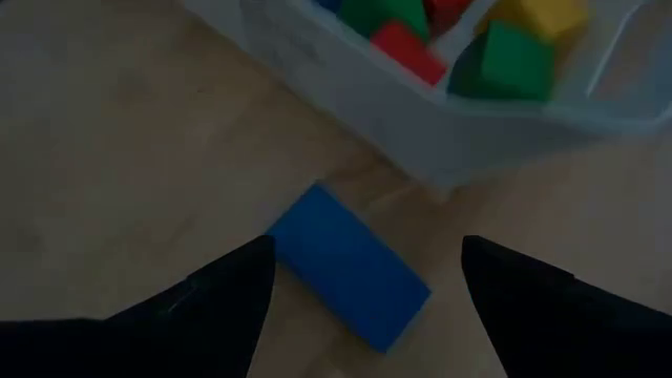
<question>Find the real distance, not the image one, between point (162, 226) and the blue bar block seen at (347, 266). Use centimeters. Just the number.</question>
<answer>7.4</answer>
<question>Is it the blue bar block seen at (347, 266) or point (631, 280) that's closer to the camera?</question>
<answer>blue bar block seen at (347, 266)</answer>
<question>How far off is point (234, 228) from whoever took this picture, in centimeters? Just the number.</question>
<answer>13.9</answer>
